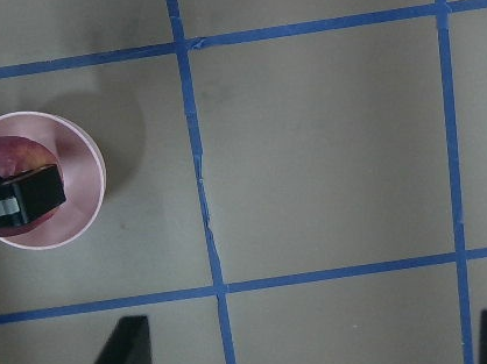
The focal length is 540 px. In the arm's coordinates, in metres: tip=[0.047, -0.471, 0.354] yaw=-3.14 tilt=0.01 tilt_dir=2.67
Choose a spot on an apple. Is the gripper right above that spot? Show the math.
Apple: pixel (4, 157)
Going straight down, the gripper lands at: (283, 150)
Offset right in the picture ≈ -0.185 m
Offset up in the picture ≈ 0.023 m
Picture right, in the arm's axes = (cos(yaw), sin(yaw)) = (cos(-3.14), sin(-3.14)) = (-1.000, -0.002)
Picture up, in the arm's axes = (-sin(yaw), cos(yaw)) = (0.002, -1.000)
Move = offset right × picture right + offset up × picture up = -0.185 × (-1.000, -0.002) + 0.023 × (0.002, -1.000) = (0.185, -0.023) m
New position = tip + move = (0.047, -0.471) + (0.185, -0.023) = (0.232, -0.494) m
Distance to move = √(0.185² + (-0.023)²) = 0.186 m
Lined up (within 0.02 m)? 0.186 ≥ 0.02, so no
